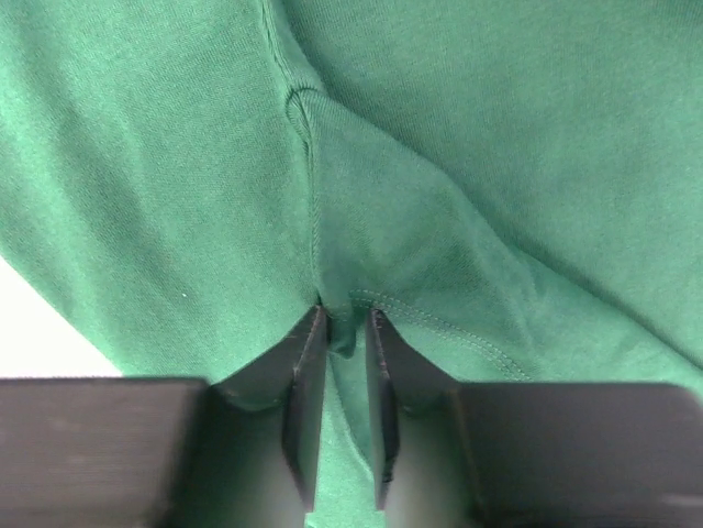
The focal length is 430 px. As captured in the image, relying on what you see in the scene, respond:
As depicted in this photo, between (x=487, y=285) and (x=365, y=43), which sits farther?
(x=487, y=285)

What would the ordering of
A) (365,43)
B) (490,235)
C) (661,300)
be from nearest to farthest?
(365,43) → (490,235) → (661,300)

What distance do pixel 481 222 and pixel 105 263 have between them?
11.8 cm

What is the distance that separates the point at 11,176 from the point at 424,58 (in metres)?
0.12

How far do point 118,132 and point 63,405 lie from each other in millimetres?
106

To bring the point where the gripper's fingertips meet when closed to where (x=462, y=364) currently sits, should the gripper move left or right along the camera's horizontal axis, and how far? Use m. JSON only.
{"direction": "right", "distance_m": 0.043}

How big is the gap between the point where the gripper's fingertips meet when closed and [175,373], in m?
0.07

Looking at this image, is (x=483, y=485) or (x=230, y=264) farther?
(x=230, y=264)

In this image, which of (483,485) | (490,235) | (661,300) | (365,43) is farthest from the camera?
(661,300)

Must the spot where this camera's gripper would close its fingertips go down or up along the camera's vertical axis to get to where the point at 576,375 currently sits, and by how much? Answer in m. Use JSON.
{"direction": "down", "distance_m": 0.024}

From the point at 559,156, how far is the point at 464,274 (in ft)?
0.15

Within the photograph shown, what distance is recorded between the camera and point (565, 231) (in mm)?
142

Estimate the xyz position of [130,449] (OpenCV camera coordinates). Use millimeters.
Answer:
(-16, 14, 31)

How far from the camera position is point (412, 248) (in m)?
0.14

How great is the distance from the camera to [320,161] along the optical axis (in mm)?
119

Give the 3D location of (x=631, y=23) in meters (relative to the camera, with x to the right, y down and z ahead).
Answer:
(0.072, -0.063, 0.111)

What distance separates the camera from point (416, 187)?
0.13 metres

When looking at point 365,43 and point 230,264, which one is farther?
point 230,264

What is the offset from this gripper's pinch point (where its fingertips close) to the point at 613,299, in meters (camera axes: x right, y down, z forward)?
(0.098, -0.005, 0.007)

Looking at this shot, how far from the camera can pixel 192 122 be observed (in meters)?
0.12

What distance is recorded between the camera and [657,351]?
16.0cm

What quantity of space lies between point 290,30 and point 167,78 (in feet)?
0.11

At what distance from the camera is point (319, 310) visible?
0.14 m

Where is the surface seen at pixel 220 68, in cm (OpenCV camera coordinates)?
(-3.5, -5.1, 11.2)

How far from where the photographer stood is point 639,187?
13.4 cm

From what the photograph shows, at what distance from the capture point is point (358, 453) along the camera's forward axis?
171mm
